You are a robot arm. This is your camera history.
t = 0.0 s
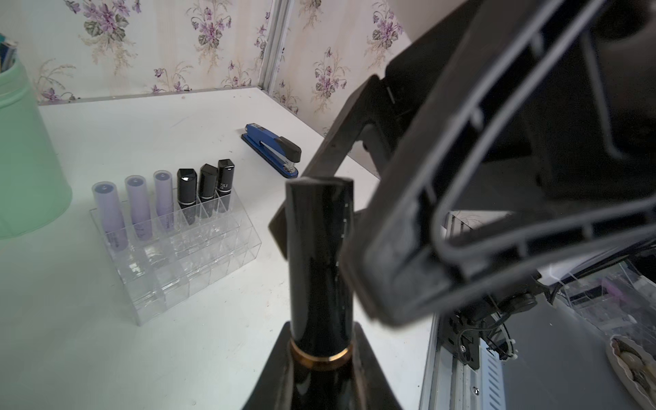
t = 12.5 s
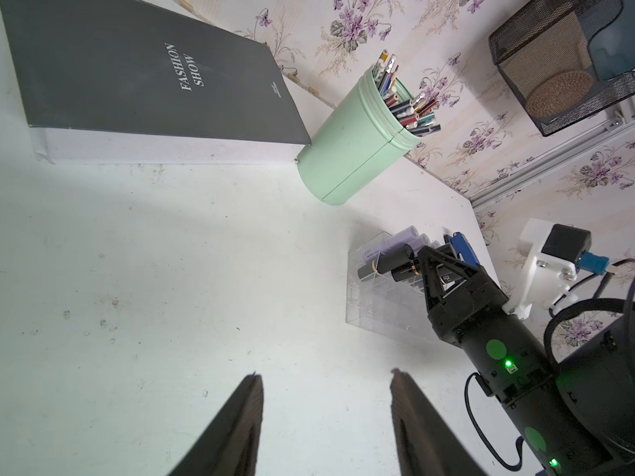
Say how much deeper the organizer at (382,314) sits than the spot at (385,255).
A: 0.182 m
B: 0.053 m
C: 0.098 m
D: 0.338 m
B: 0.053 m
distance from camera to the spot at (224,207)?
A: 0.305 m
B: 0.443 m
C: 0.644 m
A: 0.305 m
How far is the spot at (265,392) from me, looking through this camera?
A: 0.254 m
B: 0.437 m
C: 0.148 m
A: 0.254 m
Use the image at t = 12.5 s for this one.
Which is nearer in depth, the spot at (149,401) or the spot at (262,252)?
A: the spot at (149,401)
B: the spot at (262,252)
A: the spot at (149,401)
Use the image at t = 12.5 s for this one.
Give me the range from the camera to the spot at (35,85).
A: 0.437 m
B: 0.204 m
B: 0.204 m
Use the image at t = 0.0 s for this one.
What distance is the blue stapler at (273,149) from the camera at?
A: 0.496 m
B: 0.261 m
A: 0.496 m
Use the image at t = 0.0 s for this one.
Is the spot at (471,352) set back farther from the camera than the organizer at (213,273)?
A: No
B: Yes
B: Yes
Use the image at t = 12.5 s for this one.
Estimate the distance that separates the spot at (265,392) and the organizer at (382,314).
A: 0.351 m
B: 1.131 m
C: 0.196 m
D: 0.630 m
C: 0.196 m
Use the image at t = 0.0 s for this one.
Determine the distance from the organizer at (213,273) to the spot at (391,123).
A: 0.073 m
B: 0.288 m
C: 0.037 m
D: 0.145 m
B: 0.288 m
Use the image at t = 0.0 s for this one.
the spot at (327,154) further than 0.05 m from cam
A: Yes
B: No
A: Yes
